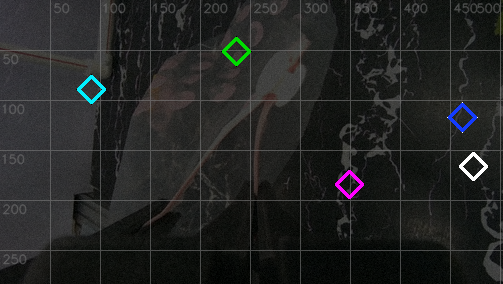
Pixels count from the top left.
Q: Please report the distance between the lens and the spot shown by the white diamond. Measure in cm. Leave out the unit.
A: 25.5
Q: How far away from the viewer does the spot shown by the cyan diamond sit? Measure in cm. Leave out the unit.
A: 67.0
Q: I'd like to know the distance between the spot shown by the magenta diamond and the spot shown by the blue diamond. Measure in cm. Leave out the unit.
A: 12.5
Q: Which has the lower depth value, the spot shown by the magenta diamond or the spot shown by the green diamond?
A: spot shown by the magenta diamond
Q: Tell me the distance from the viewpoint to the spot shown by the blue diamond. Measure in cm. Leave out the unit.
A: 26.0
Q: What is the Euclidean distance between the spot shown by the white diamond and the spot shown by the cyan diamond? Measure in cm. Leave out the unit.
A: 71.0
